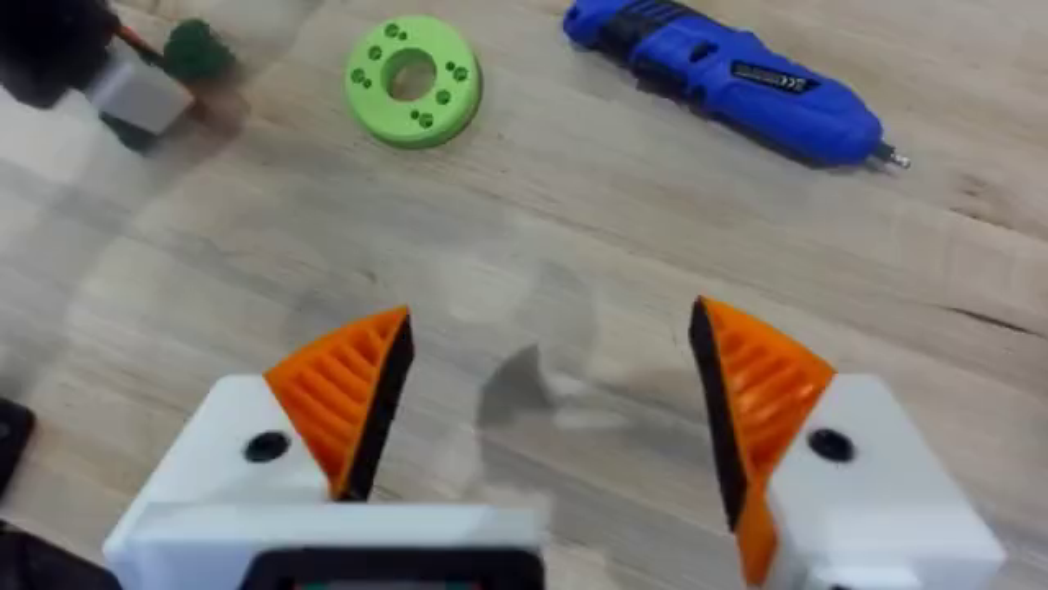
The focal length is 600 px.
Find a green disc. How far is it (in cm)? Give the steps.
Location: (413, 123)
Edge pixels: (367, 35), (460, 129)
Apparent size = √((460 − 367)² + (129 − 35)²) = 132 px
Actual size ≈ 9.1 cm
Depth = focal length × actual size / apparent size = 600 × 9.1 / 132 = 41.4 cm
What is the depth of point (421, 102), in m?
0.397
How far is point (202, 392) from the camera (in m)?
0.404
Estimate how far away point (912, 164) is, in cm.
38.5
